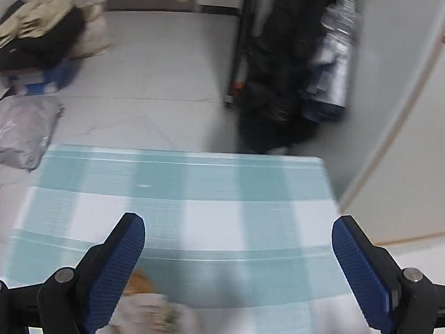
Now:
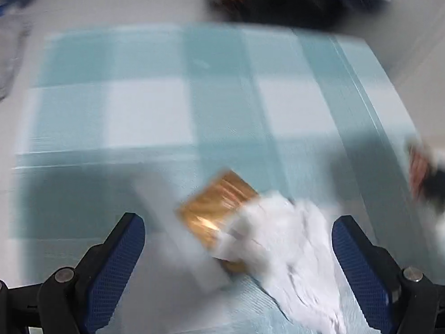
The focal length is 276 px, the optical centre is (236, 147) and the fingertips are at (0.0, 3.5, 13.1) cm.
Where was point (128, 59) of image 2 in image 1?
[95, 175]
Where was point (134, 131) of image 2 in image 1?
[88, 231]
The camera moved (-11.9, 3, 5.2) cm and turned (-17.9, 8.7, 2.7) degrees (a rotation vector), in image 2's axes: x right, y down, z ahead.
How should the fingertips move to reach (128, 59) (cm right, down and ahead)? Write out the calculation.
Match in image 1: (95, 175)
Lens distortion: too large to triangulate
Estimated depth ≈ 21.6 cm
Right of the camera ≈ -9.3 cm
Down from the camera ≈ -7.6 cm
From the fingertips = (right, down, depth) - fingertips = (-9.3, -7.6, 21.6) - (0.0, 3.5, 13.1) = (-9.3, -11.1, 8.5) cm
Between the fingers? no
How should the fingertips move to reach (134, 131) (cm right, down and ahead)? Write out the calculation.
Match in image 1: (88, 231)
Lens distortion: too large to triangulate
Estimated depth ≈ 18.8 cm
Right of the camera ≈ -7.2 cm
Down from the camera ≈ -1.1 cm
From the fingertips = (right, down, depth) - fingertips = (-7.2, -1.1, 18.8) - (0.0, 3.5, 13.1) = (-7.2, -4.6, 5.7) cm
Between the fingers? no
